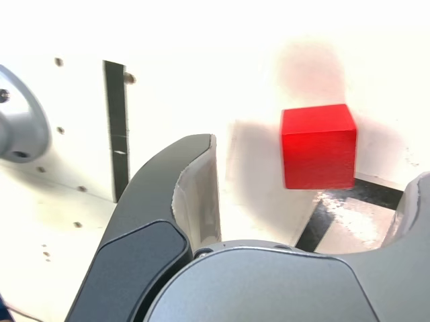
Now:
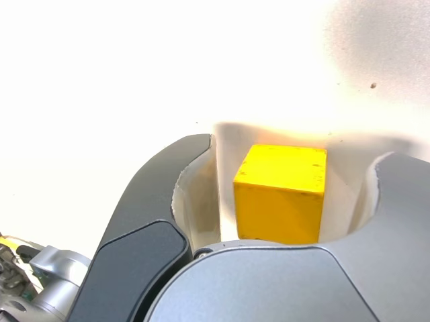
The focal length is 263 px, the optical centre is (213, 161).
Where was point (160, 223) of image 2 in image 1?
on the gripper
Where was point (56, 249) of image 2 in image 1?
out of view
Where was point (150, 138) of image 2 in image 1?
out of view
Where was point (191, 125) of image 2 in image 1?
out of view
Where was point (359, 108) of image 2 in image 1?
out of view
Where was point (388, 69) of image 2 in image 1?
out of view
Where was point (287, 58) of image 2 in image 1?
out of view
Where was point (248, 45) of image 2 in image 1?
out of view
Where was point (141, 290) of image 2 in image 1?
on the gripper
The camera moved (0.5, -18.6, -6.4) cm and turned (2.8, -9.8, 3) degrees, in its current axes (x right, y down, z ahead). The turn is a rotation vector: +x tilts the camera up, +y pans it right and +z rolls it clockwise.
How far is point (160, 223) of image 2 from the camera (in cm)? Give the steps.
In image 1: it moves with the camera, so can't triangulate
Depth ≈ 7.4 cm
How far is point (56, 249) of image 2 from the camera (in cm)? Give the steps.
In image 1: out of view, so can't triangulate
Depth ≈ 34.2 cm
